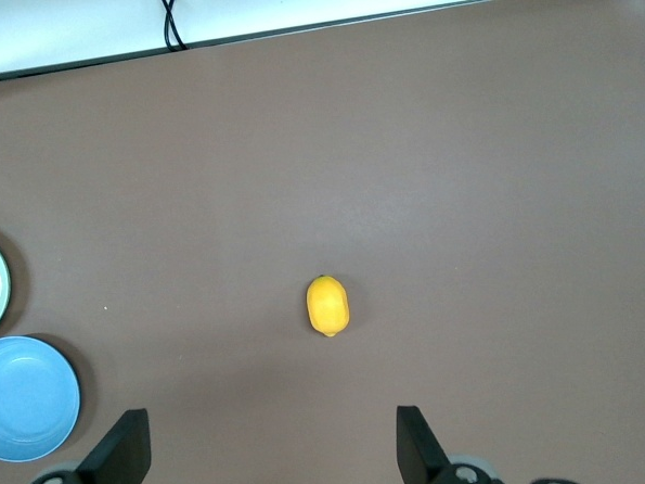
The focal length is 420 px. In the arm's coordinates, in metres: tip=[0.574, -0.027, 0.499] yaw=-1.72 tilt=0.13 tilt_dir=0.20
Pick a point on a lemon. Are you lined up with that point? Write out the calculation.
Lemon: pixel (327, 304)
Going straight down, the gripper lands at: (305, 302)
Error right in the image ≈ 0.034 m
Error up in the image ≈ 0.002 m
Image right, in the arm's axes = (cos(yaw), sin(yaw)) = (cos(-1.72), sin(-1.72)) = (-0.149, -0.989)
Image up, in the arm's axes = (-sin(yaw), cos(yaw)) = (0.989, -0.149)
Move = error right × image right + error up × image up = 0.034 × (-0.149, -0.989) + 0.002 × (0.989, -0.149) = (-0.003, -0.034) m
Target = tip + move = (0.574, -0.027) + (-0.003, -0.034) = (0.571, -0.061) m
Distance to move = √((-0.003)² + (-0.034)²) = 0.034 m
Lined up (within 0.02 m)? 0.034 ≥ 0.02, so no
